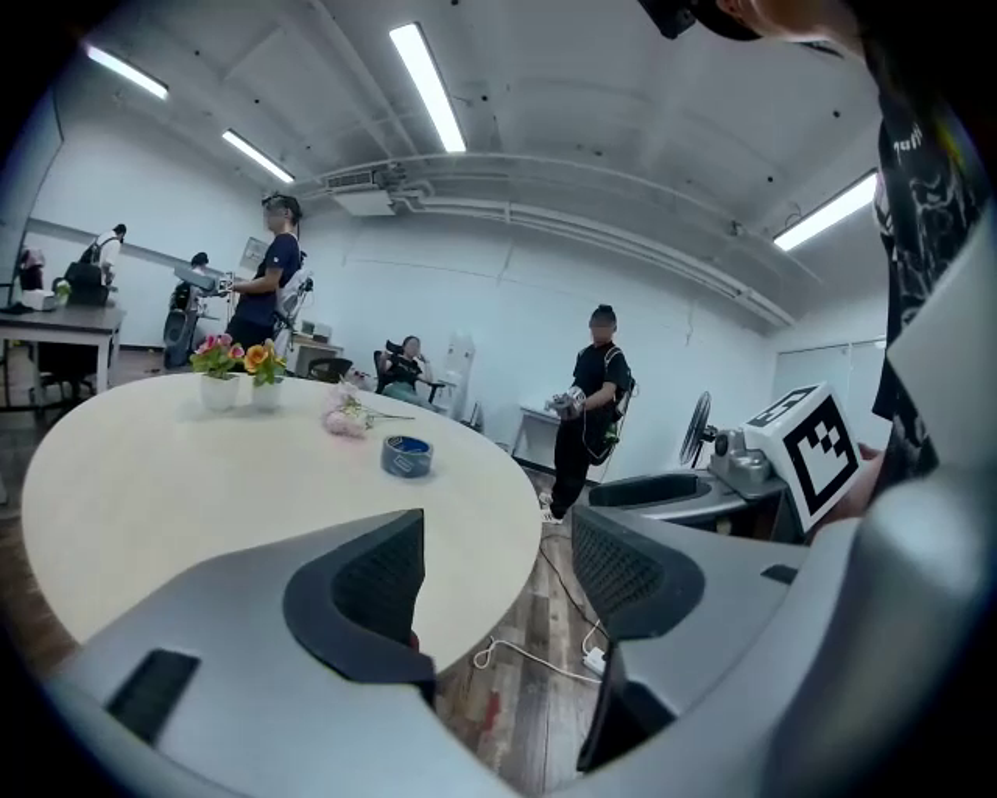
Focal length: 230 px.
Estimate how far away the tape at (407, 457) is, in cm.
40.2
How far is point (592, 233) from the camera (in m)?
2.256
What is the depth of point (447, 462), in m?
0.503
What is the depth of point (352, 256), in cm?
321.0
